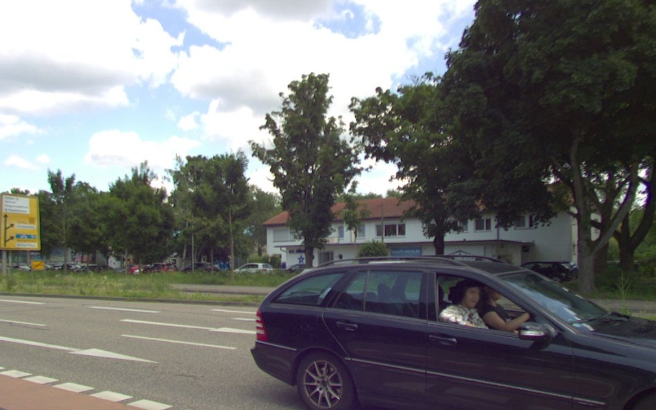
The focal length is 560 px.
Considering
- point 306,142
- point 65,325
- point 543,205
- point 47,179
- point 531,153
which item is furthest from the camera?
point 47,179

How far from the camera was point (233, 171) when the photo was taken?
33971 millimetres

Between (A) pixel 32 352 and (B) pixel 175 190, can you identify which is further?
(B) pixel 175 190

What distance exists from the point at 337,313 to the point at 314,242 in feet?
115

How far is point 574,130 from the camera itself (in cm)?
2113

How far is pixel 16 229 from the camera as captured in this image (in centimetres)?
4202

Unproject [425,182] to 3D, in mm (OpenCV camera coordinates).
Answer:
(5541, -1208, 33327)

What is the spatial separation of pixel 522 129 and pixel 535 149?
2.86 ft

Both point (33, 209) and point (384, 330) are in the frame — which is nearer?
point (384, 330)

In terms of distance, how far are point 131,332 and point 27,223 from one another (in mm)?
37535

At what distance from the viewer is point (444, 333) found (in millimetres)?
4547

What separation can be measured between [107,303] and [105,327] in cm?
763

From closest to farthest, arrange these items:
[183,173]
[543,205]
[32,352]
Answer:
[32,352]
[543,205]
[183,173]

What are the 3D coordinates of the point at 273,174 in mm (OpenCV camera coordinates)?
(-4034, -2149, 41234)

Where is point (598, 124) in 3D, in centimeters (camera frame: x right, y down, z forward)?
(1001, -285, 2235)

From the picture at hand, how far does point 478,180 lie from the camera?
3195 centimetres

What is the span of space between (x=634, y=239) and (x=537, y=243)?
24.4m

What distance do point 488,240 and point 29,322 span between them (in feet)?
157

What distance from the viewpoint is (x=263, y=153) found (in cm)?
4131

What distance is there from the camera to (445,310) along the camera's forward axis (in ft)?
18.1

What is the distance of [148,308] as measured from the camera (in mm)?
16762

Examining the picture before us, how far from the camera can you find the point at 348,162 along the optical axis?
3973 cm

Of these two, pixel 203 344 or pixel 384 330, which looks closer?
pixel 384 330
